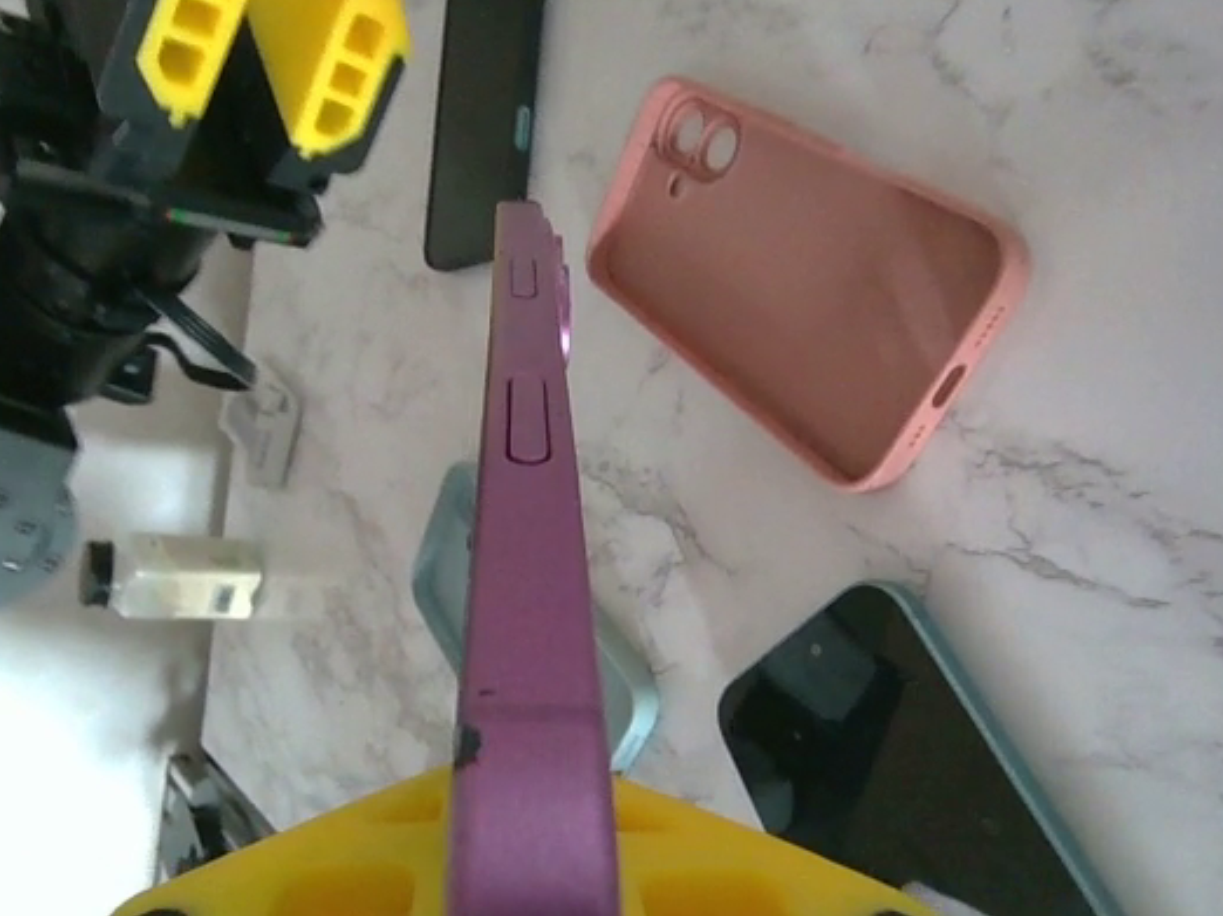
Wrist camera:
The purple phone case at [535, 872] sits 0.057 m from the camera.
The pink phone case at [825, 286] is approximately 0.075 m in width.
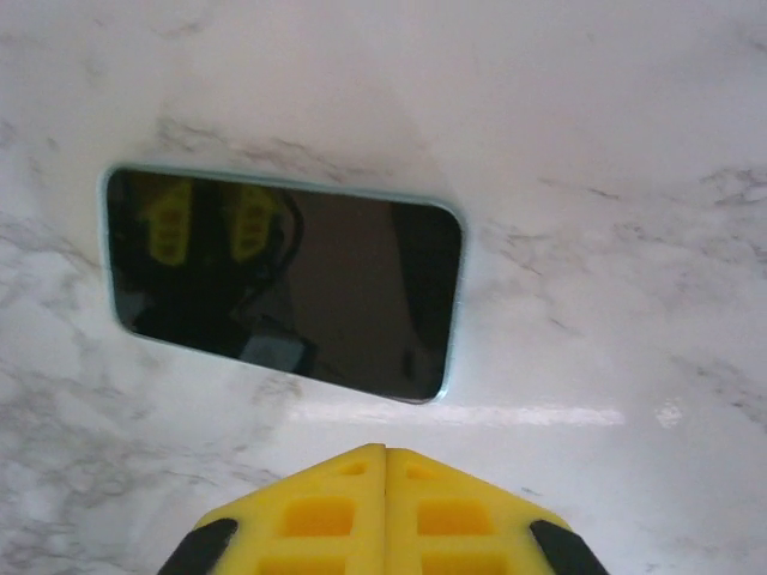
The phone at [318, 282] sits 0.173 m from the camera.
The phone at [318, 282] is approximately 0.072 m in width.
